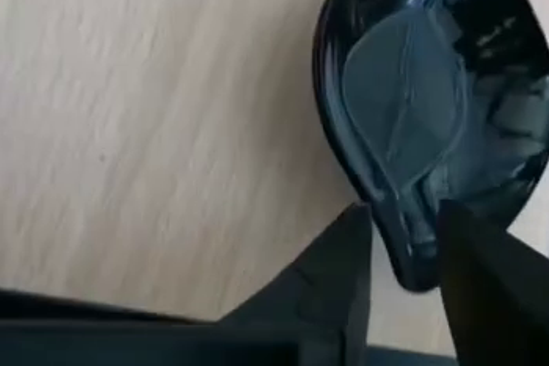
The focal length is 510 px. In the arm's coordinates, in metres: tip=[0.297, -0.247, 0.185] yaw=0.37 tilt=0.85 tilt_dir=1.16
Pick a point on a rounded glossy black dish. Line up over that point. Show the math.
Rounded glossy black dish: pixel (439, 98)
Where the gripper would land: (303, 224)
Offset right in the picture ≈ 0.020 m
Offset up in the picture ≈ 0.033 m
Picture right, in the arm's axes = (cos(yaw), sin(yaw)) = (cos(0.37), sin(0.37)) = (0.932, 0.362)
Picture up, in the arm's axes = (-sin(yaw), cos(yaw)) = (-0.362, 0.932)
Move = offset right × picture right + offset up × picture up = 0.020 × (0.932, 0.362) + 0.033 × (-0.362, 0.932) = (0.007, 0.038) m
Target = tip + move = (0.297, -0.247) + (0.007, 0.038) = (0.304, -0.209) m
Length of the move = √(0.007² + 0.038²) = 0.039 m
Already lined up (within 0.02 m)? 0.039 ≥ 0.02, so no
